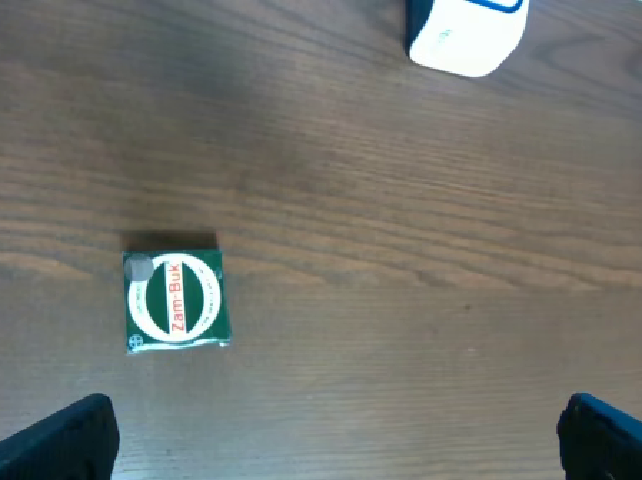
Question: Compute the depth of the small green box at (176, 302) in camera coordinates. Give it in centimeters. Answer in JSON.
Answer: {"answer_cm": 29.3}

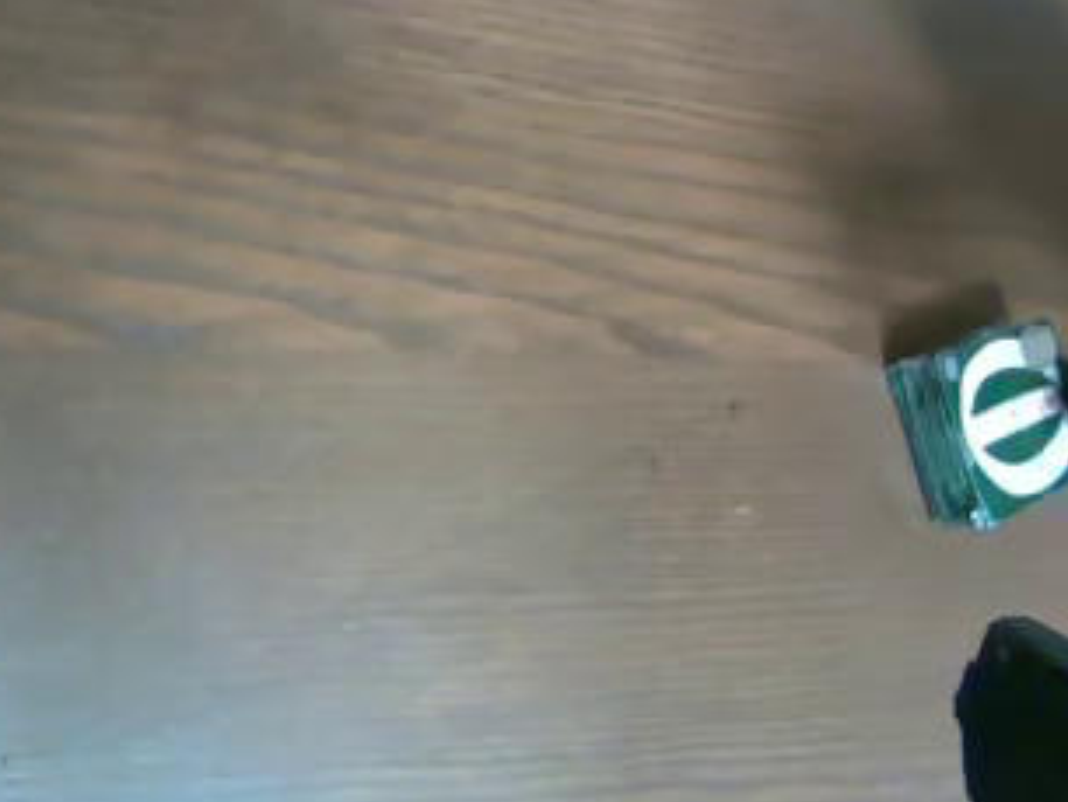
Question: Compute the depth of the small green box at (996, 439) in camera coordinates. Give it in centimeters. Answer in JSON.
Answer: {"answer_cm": 40.3}

